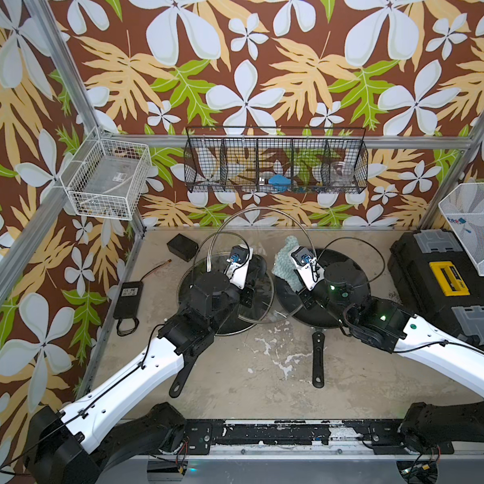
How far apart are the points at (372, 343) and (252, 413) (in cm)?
45.6
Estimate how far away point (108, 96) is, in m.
0.860
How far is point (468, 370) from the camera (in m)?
0.438
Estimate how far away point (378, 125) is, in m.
0.931
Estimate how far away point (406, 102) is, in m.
0.872
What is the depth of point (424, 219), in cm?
122.1
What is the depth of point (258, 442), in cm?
75.5
